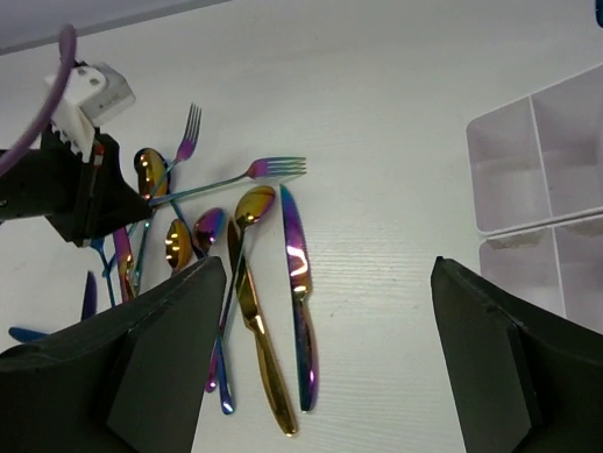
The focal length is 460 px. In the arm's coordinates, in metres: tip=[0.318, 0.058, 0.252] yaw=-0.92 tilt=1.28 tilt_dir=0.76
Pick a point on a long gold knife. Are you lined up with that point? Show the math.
Long gold knife: at (274, 382)
Spot straight below the gripper: (439, 346)
Gap right in the image: about -0.143 m
Gap up in the image: about -0.026 m
Image right, in the arm's axes = (cos(yaw), sin(yaw)) = (cos(-0.92), sin(-0.92)) = (0.606, -0.796)
Image up, in the arm's axes = (-sin(yaw), cos(yaw)) = (0.796, 0.606)
Move = gap right * image right + gap up * image up = -0.143 * (0.606, -0.796) + (-0.026) * (0.796, 0.606) = (-0.107, 0.098) m
Target = tip + move = (0.318, 0.058) + (-0.107, 0.098) = (0.211, 0.156) m
Distance to move = sqrt((-0.107)^2 + 0.098^2) = 0.145 m
Lined up (within 0.02 m)? 0.145 >= 0.02, so no
